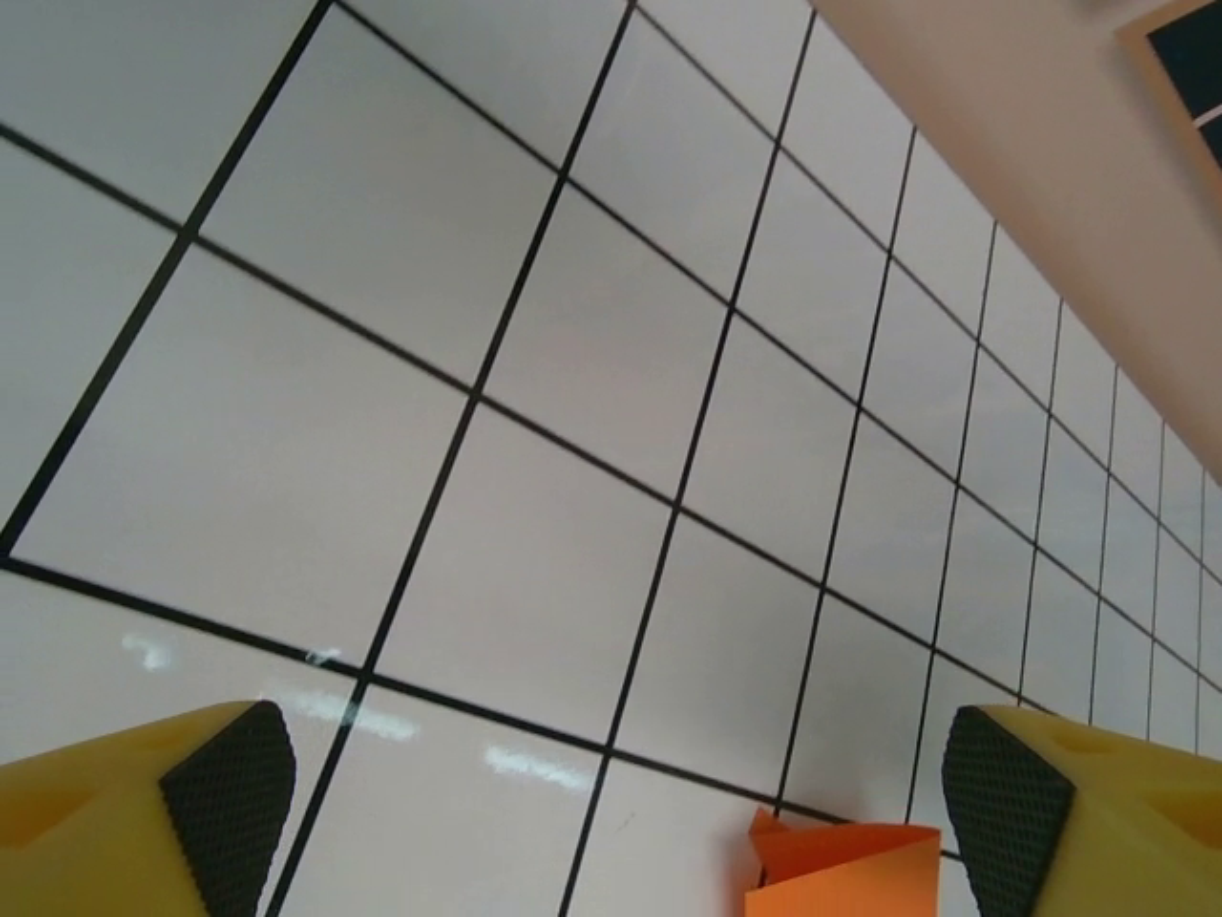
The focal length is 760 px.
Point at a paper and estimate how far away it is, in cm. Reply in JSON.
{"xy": [844, 872], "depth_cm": 30.7}
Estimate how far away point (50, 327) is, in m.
0.196
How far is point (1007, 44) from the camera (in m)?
0.421
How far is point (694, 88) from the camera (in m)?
0.350
